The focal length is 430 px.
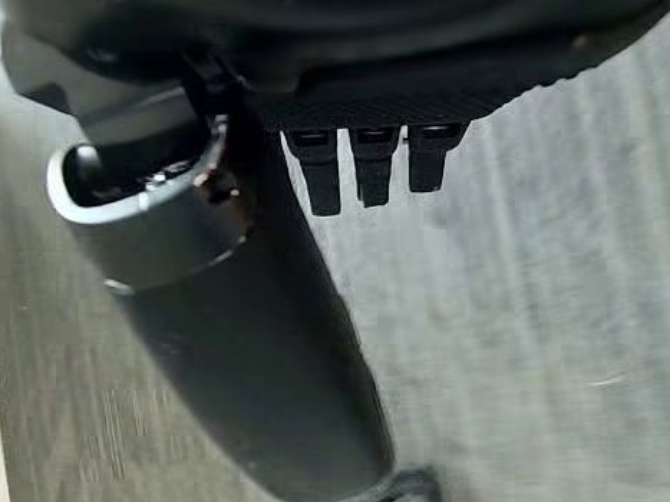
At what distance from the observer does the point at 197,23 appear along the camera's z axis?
46 millimetres

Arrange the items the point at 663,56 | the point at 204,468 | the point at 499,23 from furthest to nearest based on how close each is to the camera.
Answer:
the point at 204,468, the point at 663,56, the point at 499,23

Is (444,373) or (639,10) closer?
(639,10)

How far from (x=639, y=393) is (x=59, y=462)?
1.036 m

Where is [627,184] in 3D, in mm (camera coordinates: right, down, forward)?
(311, -71, 464)

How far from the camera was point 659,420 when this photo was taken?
46.4 centimetres

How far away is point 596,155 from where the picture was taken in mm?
473

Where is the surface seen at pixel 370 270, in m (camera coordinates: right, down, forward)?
(0.048, 0.026, 0.589)

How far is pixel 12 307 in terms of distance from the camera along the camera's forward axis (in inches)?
37.75

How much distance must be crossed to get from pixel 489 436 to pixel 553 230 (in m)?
0.259

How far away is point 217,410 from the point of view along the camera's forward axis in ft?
0.245

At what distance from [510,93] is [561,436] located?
55.1 cm

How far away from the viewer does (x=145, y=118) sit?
0.183ft

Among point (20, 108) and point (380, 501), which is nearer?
point (380, 501)

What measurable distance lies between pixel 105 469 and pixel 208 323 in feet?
3.212

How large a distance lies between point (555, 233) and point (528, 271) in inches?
2.08

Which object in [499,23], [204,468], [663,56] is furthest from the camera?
[204,468]

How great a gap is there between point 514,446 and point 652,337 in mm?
196

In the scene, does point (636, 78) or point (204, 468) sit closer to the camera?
point (636, 78)

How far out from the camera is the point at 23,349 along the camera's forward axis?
94.4 centimetres

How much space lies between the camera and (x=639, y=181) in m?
0.461

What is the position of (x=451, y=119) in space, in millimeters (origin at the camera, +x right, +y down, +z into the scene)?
(19, -22, 72)

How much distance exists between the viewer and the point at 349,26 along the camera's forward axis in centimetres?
4.7
